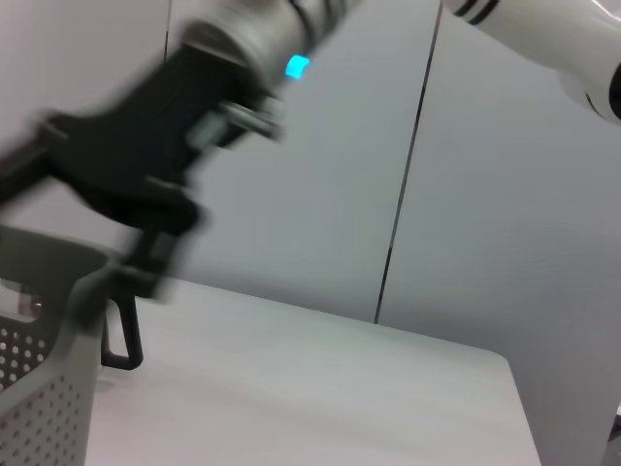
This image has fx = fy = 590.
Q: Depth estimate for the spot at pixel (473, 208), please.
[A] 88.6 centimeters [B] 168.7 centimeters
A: [A]
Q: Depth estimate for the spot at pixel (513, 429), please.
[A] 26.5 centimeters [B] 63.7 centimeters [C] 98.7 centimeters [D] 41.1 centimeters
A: [B]
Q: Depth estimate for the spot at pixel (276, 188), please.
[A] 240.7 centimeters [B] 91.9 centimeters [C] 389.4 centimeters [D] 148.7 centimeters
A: [B]
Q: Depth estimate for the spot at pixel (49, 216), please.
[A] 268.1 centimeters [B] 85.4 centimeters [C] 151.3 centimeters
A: [B]
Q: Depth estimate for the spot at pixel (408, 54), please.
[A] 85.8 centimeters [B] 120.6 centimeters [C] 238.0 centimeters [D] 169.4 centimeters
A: [A]
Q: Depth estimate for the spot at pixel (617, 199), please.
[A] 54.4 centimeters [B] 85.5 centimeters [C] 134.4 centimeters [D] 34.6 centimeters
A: [B]
